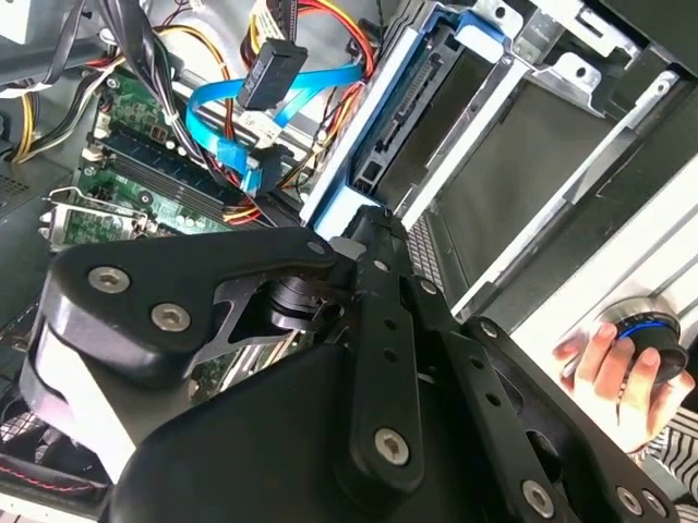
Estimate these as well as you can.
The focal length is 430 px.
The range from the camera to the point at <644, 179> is 15.2 centimeters.
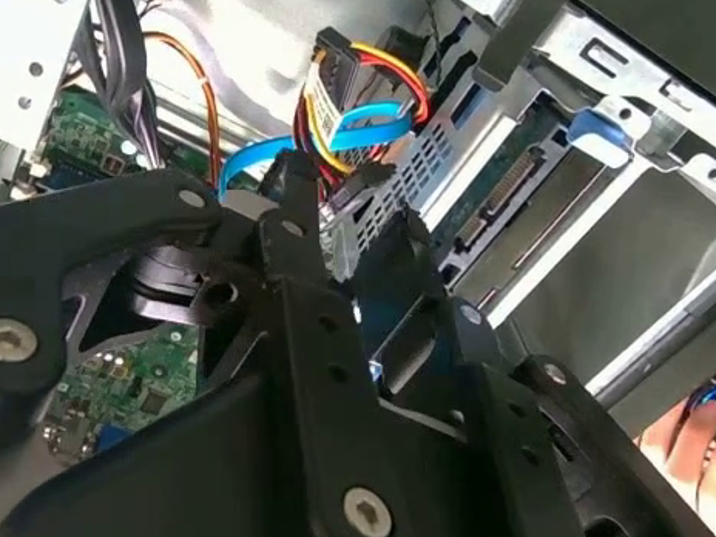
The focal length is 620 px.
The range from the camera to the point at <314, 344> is 8.4 centimeters.
